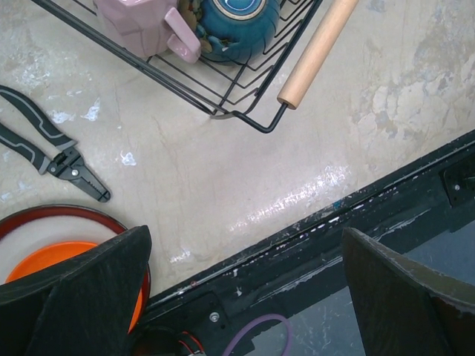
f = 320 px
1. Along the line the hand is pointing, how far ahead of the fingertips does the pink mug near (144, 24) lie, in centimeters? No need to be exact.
roughly 22 centimeters
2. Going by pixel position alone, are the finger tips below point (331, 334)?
nope
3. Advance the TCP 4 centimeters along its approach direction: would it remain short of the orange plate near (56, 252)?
yep
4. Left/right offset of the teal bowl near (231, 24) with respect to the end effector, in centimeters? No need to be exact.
2 centimeters to the left
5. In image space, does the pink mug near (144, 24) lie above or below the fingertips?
above
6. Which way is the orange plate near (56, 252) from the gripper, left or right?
left
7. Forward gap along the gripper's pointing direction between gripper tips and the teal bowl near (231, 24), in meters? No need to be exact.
roughly 0.26 meters
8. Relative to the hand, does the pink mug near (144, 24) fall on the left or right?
left
